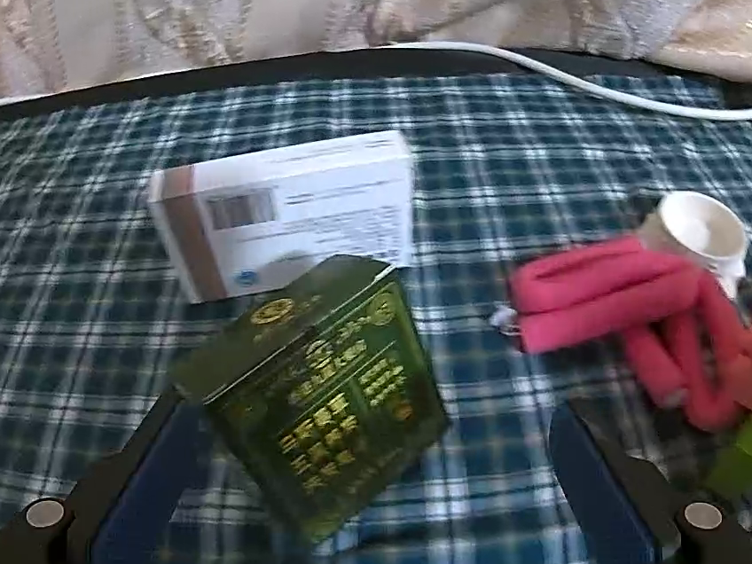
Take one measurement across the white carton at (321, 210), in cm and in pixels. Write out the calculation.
Actual size ≈ 10.1 cm
Edges: (163, 240), (413, 193)
Size in the image = √((413 − 163)² + (240 − 193)²) = 254 px
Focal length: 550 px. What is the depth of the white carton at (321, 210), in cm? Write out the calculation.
Depth = focal length × actual size ÷ size in the image = 550 × 10.1 ÷ 254 = 21.9 cm
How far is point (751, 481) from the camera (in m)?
0.14
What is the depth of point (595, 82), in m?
0.37
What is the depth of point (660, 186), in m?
0.29
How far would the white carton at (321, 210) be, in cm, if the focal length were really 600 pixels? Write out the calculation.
Depth = focal length × actual size ÷ size in the image = 600 × 10.1 ÷ 254 = 23.9 cm
